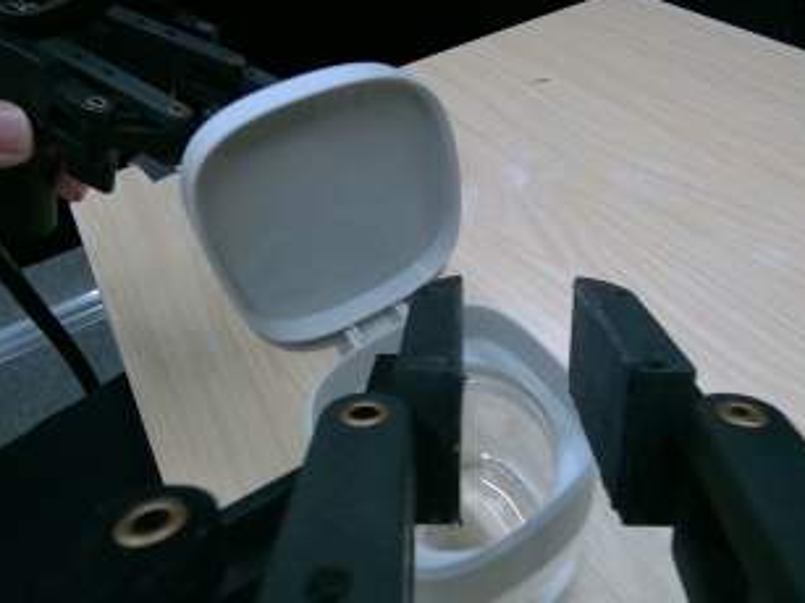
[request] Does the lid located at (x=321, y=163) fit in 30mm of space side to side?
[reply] No.
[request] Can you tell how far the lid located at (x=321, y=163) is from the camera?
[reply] The lid located at (x=321, y=163) sits about 154mm away.
